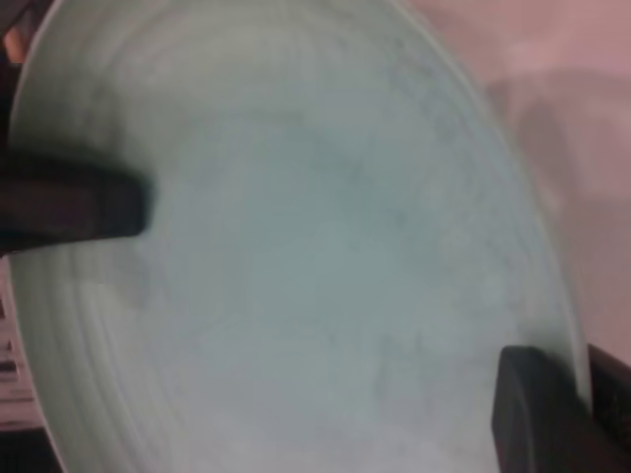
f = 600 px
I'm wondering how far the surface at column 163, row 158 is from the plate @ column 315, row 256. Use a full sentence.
The plate @ column 315, row 256 and the surface at column 163, row 158 sit about 6.5 cm from each other.
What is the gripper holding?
a pale, round plate
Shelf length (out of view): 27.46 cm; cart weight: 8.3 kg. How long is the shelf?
The shelf is 27.46 cm long.
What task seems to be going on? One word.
Grasping
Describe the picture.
A blurry close-up shows a pale greenish-white plate held between dark gripper fingers, with a pinkish surface behind it.
